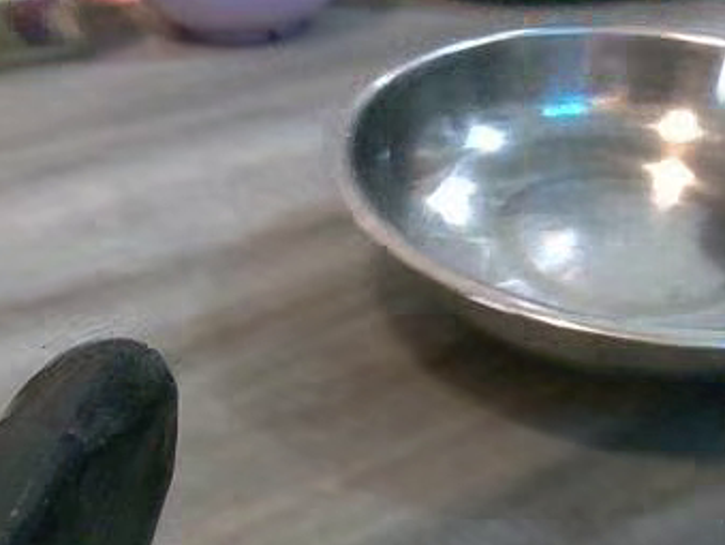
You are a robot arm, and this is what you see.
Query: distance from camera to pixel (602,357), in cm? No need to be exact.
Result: 18 centimetres, roughly.
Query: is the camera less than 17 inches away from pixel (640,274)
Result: Yes.
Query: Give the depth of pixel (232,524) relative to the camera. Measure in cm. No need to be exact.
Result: I'd estimate 17 centimetres.
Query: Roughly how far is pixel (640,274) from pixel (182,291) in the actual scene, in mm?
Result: Straight line: 128 millimetres.
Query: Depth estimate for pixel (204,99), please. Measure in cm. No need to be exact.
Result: Roughly 37 centimetres from the viewpoint.
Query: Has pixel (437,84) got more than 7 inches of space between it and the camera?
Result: Yes.
